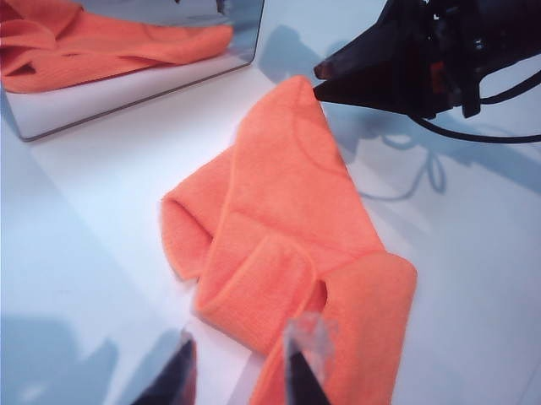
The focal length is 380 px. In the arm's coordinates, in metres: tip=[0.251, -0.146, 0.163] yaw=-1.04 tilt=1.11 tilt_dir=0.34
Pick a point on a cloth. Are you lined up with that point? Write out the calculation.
Cloth: at (269, 224)
Going straight down, the gripper lands at: (164, 404)
Error right in the picture ~ 0.047 m
Error up in the picture ~ 0.108 m
Picture right, in the arm's axes = (cos(yaw), sin(yaw)) = (cos(-1.04), sin(-1.04)) = (0.506, -0.862)
Picture up, in the arm's axes = (-sin(yaw), cos(yaw)) = (0.862, 0.506)
Move = error right * picture right + error up * picture up = 0.047 * (0.506, -0.862) + 0.108 * (0.862, 0.506) = (0.117, 0.014) m
Target = tip + move = (0.251, -0.146) + (0.117, 0.014) = (0.368, -0.132) m
Distance to move = sqrt(0.117**2 + 0.014**2) = 0.118 m
Lined up (within 0.02 m)? 0.118 >= 0.02, so no
